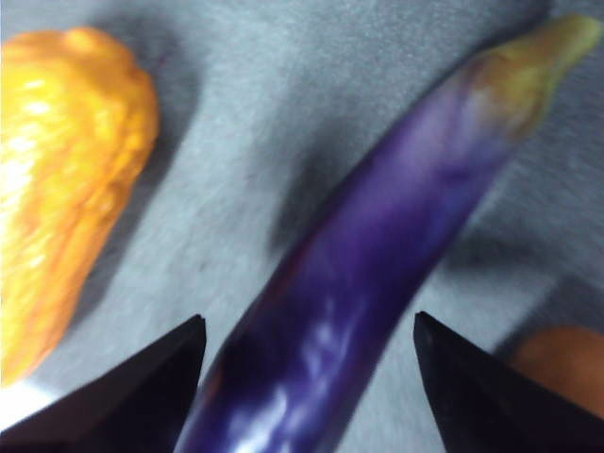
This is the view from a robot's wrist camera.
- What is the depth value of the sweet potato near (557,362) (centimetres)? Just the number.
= 12
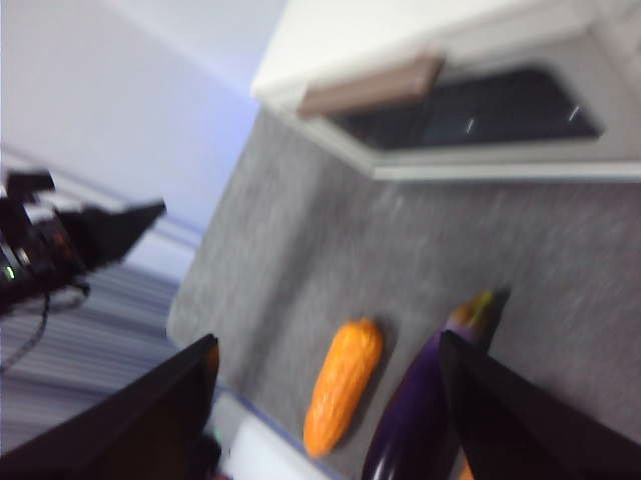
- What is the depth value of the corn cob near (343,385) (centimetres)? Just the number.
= 42
